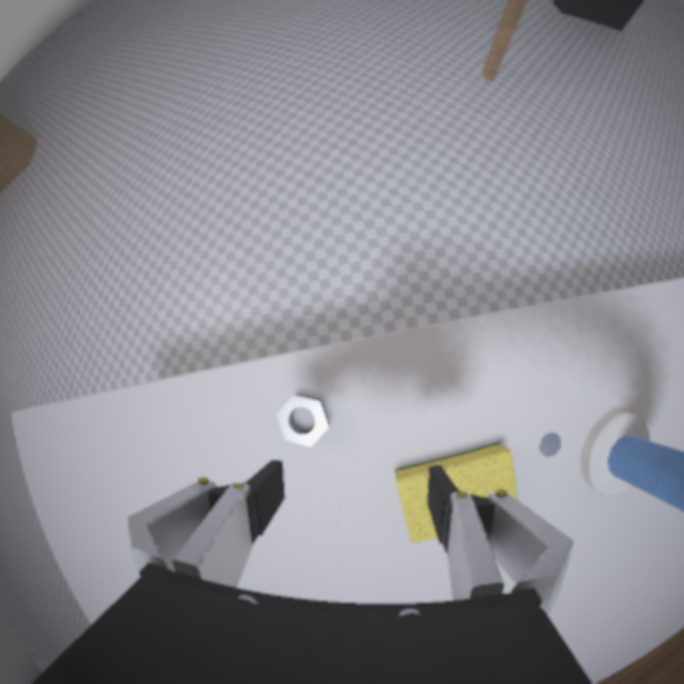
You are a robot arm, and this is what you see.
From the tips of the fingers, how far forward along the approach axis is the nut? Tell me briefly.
About 12.7 cm.
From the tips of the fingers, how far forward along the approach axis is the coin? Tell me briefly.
About 13.5 cm.
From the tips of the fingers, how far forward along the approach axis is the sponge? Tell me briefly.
About 10.7 cm.
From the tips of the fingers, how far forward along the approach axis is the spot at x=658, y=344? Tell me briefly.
About 14.0 cm.
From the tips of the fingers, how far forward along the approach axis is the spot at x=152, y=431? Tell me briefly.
About 13.7 cm.
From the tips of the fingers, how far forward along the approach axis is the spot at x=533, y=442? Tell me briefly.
About 13.7 cm.
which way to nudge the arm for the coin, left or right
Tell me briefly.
Should be right.
